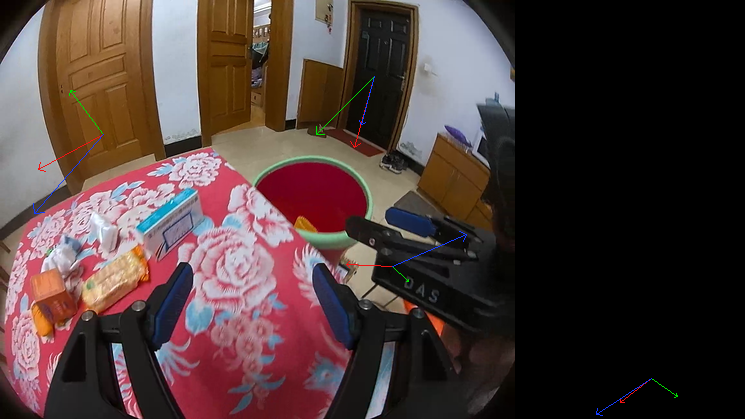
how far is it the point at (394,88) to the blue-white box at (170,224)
262.1 centimeters

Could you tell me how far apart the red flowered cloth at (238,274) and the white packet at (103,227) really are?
19.2 centimeters

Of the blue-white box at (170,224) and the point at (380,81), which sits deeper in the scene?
the point at (380,81)

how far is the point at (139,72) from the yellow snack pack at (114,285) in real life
173.4 centimeters

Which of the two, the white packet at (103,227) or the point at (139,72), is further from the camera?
the point at (139,72)

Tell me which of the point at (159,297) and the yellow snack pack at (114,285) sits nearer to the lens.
the point at (159,297)

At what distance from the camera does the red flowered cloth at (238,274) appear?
20.7 centimeters

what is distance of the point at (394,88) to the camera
152.7 centimeters

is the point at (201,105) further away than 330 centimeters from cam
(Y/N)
N

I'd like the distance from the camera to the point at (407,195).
127.5 centimeters

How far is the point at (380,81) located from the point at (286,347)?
272.9 centimeters

